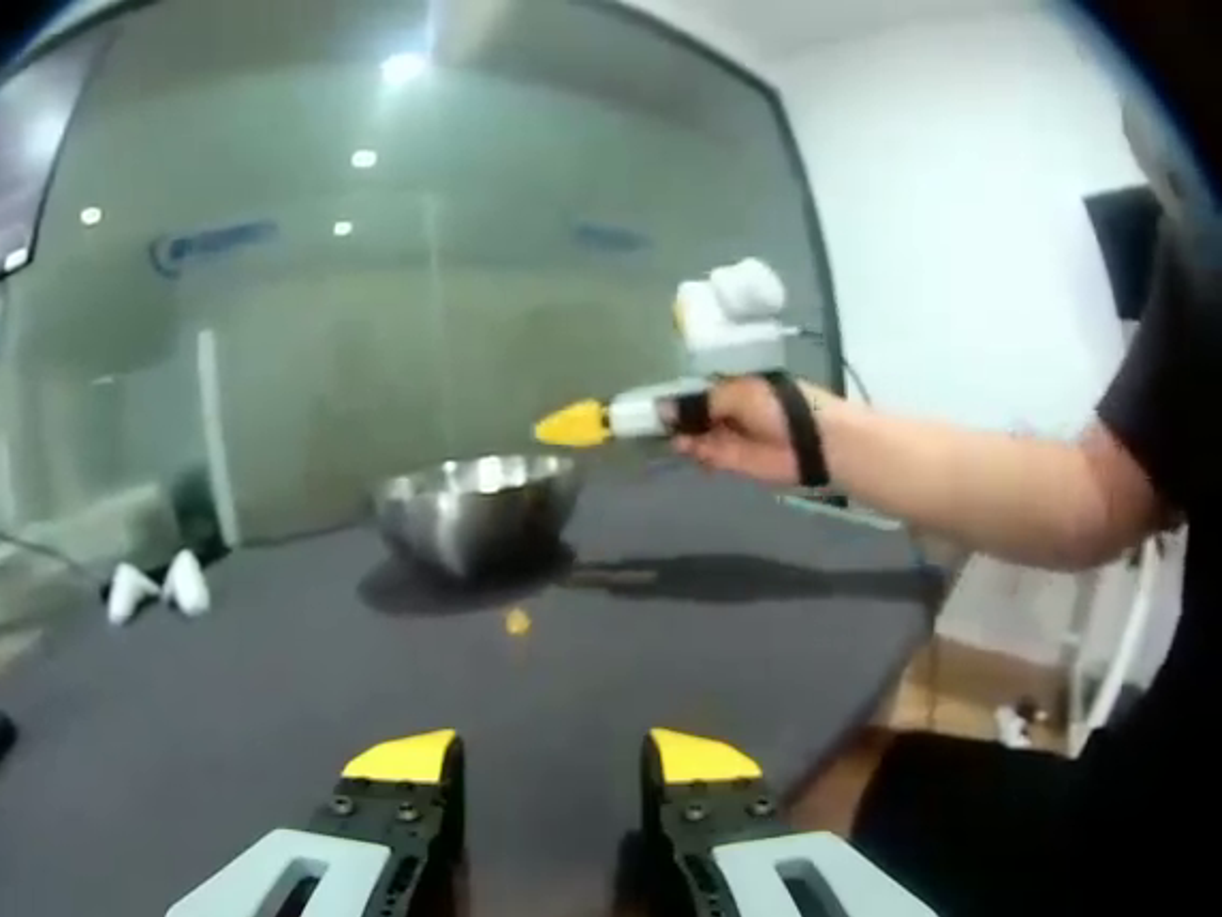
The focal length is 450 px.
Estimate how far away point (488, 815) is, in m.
0.14
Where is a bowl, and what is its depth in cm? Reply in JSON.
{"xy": [477, 509], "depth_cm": 31.5}
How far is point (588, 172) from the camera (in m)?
0.81
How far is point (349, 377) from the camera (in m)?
0.68
